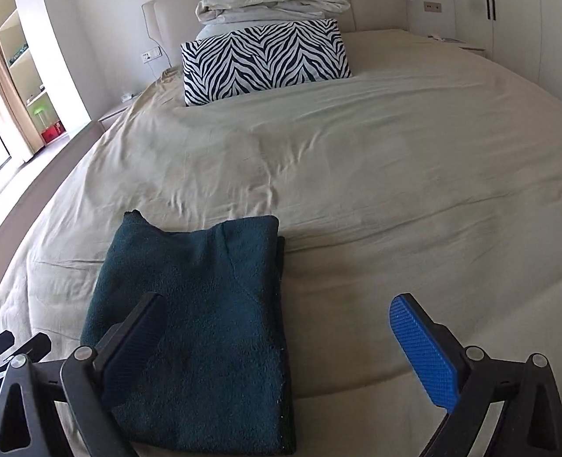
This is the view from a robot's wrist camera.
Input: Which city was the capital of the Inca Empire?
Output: Cusco was the capital of the Inca Empire.
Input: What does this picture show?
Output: It shows a bed with a plain beige sheet, a folded dark teal cloth lying on it and a black-and-white striped pillow farther back, with gripper fingers at the lower edges.
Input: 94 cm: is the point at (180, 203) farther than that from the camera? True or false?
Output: False
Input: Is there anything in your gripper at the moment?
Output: No, nothing
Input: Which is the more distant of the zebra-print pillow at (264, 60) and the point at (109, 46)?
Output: The point at (109, 46)
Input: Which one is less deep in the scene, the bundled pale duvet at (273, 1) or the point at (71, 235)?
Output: The point at (71, 235)
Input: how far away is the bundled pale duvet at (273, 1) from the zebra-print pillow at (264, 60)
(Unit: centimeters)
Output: 37.4 cm
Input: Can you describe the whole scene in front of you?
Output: You are looking over a bed covered in a slightly wrinkled beige sheet, with a dark teal cloth lying near your open gripper fingers. At the far end there is a zebra-striped pillow with pale folded bedding behind it. Pale walls with sockets, white cabinet doors and a shelf area at the left surround the bed.
